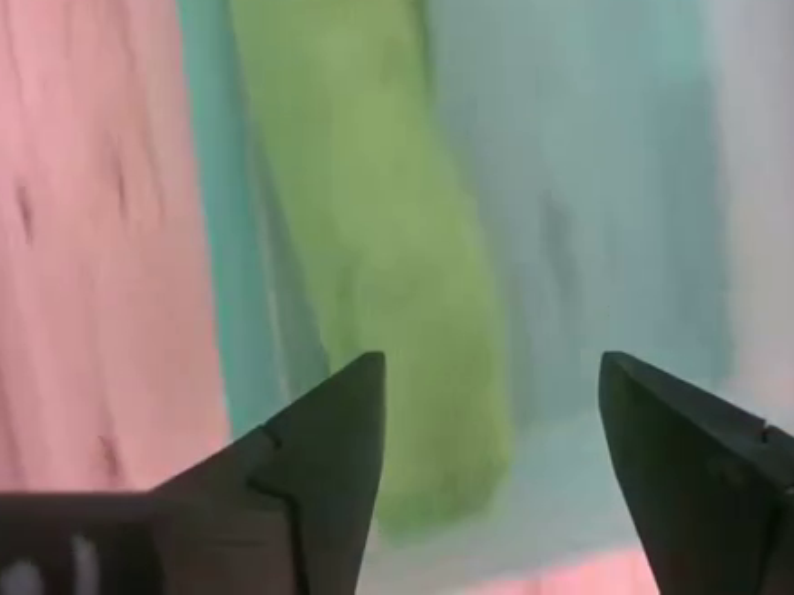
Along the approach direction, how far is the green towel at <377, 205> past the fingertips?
about 7.1 cm
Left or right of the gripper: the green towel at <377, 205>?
left
